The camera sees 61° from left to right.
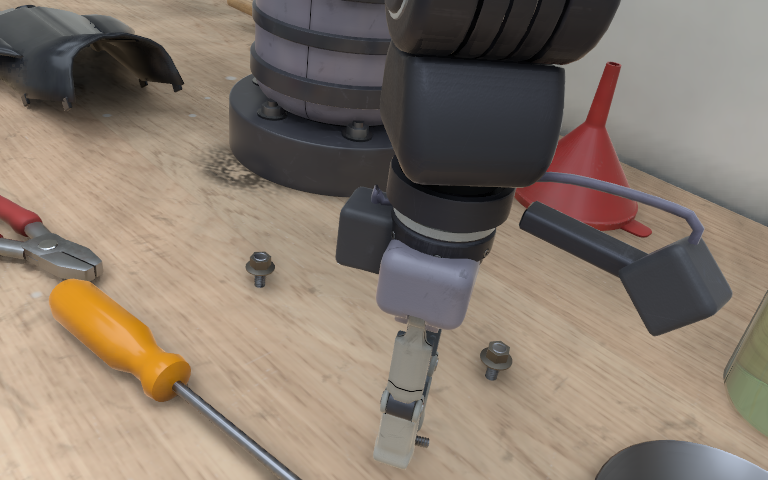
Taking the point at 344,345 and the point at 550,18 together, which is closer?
the point at 550,18

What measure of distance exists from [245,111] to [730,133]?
1.451 ft

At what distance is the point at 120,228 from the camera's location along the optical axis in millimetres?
472

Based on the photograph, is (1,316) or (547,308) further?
(547,308)

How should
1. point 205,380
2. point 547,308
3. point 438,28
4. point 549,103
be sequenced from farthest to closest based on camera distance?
point 547,308
point 205,380
point 549,103
point 438,28

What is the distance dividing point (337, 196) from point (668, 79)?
34.7 centimetres

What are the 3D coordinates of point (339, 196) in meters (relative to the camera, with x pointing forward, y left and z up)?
(0.548, 0.037, 0.036)

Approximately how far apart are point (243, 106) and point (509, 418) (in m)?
0.353

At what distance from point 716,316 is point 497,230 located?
6.74 inches

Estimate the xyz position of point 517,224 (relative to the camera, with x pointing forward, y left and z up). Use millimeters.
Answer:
(548, -111, 13)

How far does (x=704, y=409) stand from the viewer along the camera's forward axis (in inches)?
15.33

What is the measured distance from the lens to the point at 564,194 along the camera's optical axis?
55.6 centimetres

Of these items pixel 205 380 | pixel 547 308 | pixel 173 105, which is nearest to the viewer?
pixel 205 380

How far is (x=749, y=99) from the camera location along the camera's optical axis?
590mm

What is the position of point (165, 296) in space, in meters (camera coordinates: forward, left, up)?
(0.415, 0.138, -0.036)

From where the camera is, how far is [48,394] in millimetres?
339

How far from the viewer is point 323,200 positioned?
0.542 meters

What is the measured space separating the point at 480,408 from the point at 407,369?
0.400ft

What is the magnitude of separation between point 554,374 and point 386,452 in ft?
0.483

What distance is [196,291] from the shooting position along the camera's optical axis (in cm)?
42.3

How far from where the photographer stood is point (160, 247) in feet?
1.504

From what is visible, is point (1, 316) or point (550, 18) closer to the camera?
point (550, 18)

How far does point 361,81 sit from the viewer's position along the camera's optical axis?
519 mm
